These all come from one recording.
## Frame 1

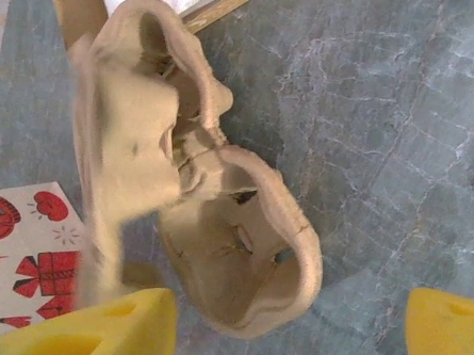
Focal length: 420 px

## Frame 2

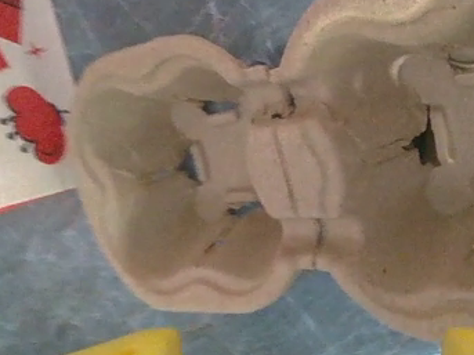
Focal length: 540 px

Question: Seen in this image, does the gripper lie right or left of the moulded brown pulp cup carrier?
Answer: left

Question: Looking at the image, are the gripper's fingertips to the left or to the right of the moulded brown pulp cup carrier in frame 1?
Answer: right

